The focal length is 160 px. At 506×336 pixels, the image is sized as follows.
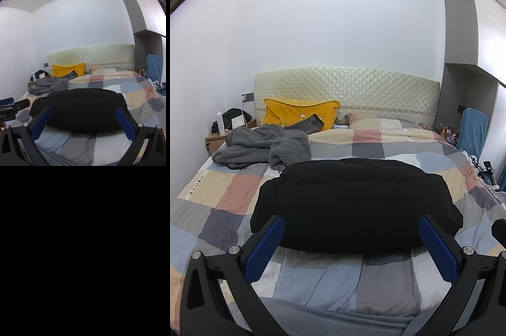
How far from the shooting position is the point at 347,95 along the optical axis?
4.014 feet

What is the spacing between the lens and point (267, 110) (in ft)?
3.765

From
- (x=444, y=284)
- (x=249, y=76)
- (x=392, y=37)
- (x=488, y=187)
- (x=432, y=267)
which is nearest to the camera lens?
(x=444, y=284)

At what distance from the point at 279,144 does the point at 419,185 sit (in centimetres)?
64.2

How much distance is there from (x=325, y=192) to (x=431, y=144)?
2.925 feet

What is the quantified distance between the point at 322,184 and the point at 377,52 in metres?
1.315

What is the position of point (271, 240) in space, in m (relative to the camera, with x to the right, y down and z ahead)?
(-0.044, 0.046, 0.089)

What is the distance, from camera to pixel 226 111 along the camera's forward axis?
1339 mm

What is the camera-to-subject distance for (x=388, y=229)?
1.025ft

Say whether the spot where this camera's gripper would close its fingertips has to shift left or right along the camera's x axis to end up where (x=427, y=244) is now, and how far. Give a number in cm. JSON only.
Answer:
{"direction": "right", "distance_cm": 4.9}

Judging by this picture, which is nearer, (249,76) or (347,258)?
(347,258)

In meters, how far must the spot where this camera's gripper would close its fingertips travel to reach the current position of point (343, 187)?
0.220

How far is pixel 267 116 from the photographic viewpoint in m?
1.151

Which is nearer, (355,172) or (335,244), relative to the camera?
(335,244)

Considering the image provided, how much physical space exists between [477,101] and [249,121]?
223.5cm

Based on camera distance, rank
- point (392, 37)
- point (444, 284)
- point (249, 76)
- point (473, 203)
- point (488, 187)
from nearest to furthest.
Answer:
point (444, 284)
point (473, 203)
point (488, 187)
point (392, 37)
point (249, 76)

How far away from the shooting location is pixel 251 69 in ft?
3.743

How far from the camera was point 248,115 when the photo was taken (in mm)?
1354

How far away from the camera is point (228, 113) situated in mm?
1286

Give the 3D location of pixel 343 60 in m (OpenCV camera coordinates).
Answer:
(0.032, -0.912, 1.132)

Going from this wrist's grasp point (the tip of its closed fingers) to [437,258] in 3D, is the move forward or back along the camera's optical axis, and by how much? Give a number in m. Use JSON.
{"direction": "back", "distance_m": 0.060}

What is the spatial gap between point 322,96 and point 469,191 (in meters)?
1.226

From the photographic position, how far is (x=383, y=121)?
3.683 ft

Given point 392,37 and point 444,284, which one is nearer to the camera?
point 444,284

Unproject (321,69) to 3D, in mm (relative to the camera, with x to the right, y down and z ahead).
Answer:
(-149, -800, 1123)

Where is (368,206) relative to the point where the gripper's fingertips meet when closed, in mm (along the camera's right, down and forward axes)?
(53, 45, 193)

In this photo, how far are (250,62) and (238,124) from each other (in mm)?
612
